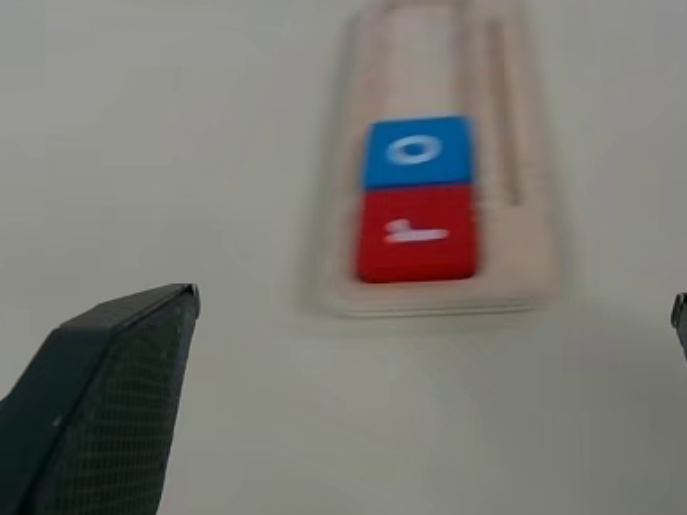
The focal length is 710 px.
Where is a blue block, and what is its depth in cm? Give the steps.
Position in the image: (418, 151)
Edges: (367, 155), (472, 149)
Apparent size = √((472 - 367)² + (155 - 149)²) = 105 px
Physical size ≈ 3.1 cm
Depth = focal length · physical size / apparent size = 710 · 3.1 / 105 = 21.0 cm
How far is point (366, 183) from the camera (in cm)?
19.9
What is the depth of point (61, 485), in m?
0.06
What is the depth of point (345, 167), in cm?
22.2
